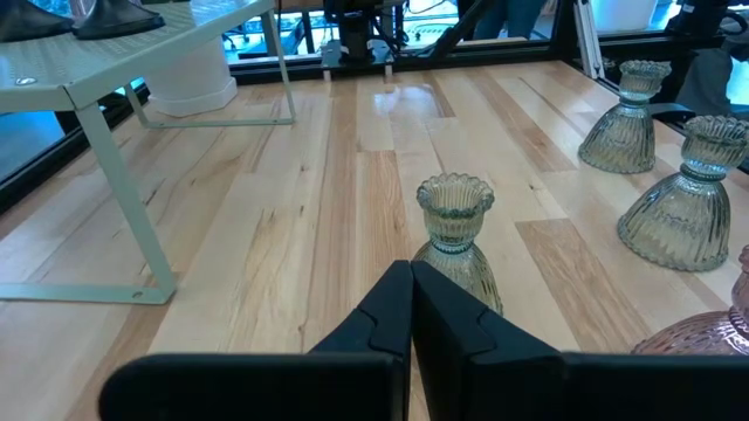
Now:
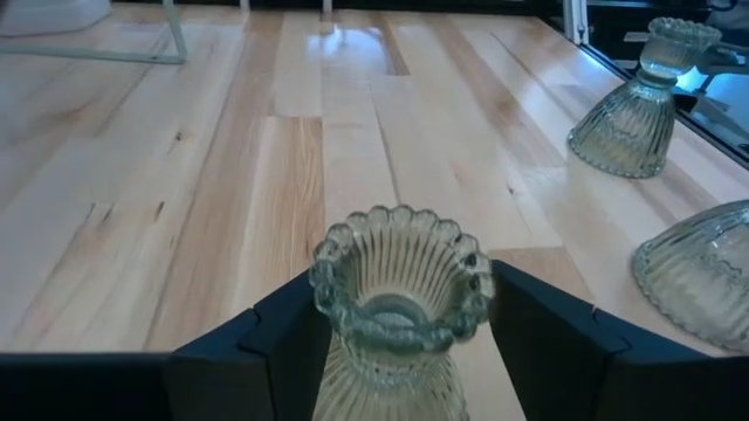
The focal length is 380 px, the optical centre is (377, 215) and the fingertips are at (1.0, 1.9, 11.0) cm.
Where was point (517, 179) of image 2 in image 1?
[537, 180]
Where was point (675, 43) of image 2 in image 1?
[638, 77]
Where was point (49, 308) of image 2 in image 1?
[254, 263]
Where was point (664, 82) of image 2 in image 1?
[638, 103]
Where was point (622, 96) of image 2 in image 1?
[613, 116]
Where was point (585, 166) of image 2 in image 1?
[591, 169]
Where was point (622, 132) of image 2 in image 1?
[618, 142]
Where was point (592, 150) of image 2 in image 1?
[597, 157]
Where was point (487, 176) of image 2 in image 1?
[514, 179]
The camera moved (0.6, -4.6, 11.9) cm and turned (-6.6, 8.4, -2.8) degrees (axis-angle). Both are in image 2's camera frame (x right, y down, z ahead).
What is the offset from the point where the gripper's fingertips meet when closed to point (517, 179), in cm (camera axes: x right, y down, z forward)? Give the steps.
In image 1: (537, 180)
Lens distortion: small
Corrected for the turn = (537, 180) rotated by (6.6, -8.4, 2.8) degrees = (479, 144)
Disparity in x = 479 - 517 = -38 px
Pixels from centre = 479 - 377 = 102 px
Depth = (focal length * move right - pixels from centre * move ahead) / disparity = (380 * 0.6 - 102 * 11.9) / (-38) = (228 - 1213.8) / (-38) = -985.8 / (-38) = 25.9 cm
Right of the camera = (x - centre x) * depth / focal length = (517 - 377) * 25.9 / 380 = 9.5 cm
Down from the camera = (y - centre y) * depth / focal length = (179 - 215) * 25.9 / 380 = -2.5 cm
From the fingertips = (right, down, depth) - fingertips = (9.5, -2.5, 25.9) - (1.0, 1.9, 11.0) = (8.5, -4.4, 14.9) cm
Between the fingers? no
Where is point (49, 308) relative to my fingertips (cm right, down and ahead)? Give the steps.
In image 1: (254, 263)
Lens distortion: small
Corrected for the turn = (254, 263) rotated by (6.6, -8.4, 2.8) degrees = (189, 213)
Disparity in x = 189 - 49 = 140 px
Pixels from centre = 189 - 377 = -188 px
Depth = (focal length * move right - pixels from centre * move ahead) / disparity = (380 * 0.6 - (-188) * 11.9) / 140 = (228 - (-2237.2)) / 140 = 2465.2 / 140 = 17.6 cm
Right of the camera ≈ -15.4 cm
Down from the camera ≈ 4.4 cm
From the fingertips = (right, down, depth) - fingertips = (-15.4, 4.4, 17.6) - (1.0, 1.9, 11.0) = (-16.4, 2.5, 6.6) cm
Between the fingers? no
